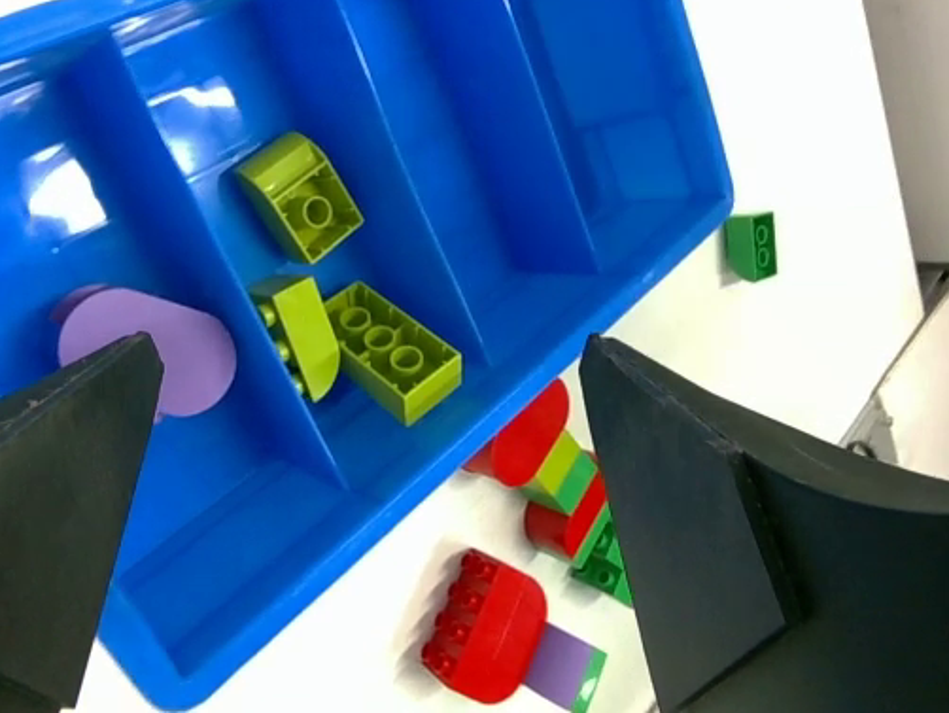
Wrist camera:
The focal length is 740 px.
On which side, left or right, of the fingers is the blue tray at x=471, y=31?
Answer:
Right!
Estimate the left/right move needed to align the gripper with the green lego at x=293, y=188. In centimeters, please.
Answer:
Looks like 3.5 centimeters left.
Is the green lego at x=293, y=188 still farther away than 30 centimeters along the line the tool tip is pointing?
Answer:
no
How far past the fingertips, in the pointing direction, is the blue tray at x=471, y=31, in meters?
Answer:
I'd say 0.217 meters.
